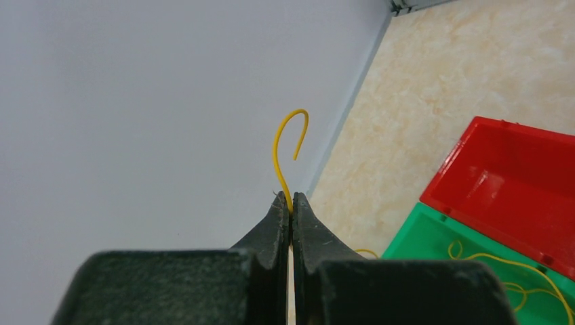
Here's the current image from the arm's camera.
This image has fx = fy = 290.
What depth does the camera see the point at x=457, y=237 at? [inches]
13.7 inches
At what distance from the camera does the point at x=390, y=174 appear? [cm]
46.9 centimetres
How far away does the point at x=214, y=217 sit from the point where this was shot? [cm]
48.5 centimetres
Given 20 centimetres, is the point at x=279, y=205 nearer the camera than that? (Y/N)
Y
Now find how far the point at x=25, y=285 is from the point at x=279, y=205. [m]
0.402 metres
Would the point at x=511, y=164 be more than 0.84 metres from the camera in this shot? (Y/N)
N
